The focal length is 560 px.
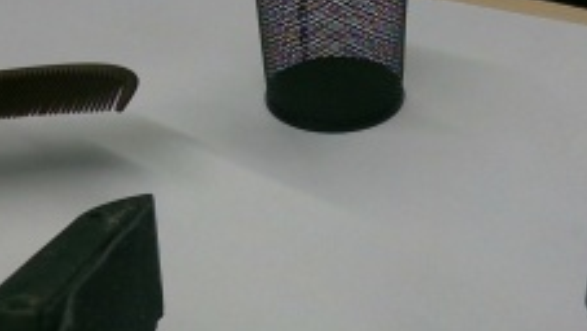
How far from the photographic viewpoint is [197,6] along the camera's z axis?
0.48m

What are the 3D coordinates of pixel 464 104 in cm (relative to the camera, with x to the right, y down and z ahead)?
(10.2, -3.6, 32.9)

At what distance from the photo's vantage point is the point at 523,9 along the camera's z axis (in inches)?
18.99

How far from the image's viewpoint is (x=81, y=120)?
0.34m

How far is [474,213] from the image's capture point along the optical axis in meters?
0.25

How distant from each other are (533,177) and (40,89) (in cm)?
24.3

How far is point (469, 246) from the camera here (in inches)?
9.31

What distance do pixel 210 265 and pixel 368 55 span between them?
0.434ft

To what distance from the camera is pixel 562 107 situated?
32.1 centimetres

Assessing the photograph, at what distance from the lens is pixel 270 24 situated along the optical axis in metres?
0.29

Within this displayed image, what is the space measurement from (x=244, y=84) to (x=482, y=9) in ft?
0.69

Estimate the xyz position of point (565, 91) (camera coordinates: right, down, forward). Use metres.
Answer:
(0.165, -0.045, 0.333)

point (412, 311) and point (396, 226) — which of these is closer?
point (412, 311)

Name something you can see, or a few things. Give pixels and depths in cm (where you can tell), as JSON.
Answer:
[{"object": "black mesh cup", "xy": [337, 14]}, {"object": "comb", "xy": [16, 91], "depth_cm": 27.7}]

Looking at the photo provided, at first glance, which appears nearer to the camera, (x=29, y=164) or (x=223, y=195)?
(x=223, y=195)

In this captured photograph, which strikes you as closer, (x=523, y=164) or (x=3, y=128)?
(x=523, y=164)

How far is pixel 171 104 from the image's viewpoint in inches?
13.70

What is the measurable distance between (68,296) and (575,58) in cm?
38.1
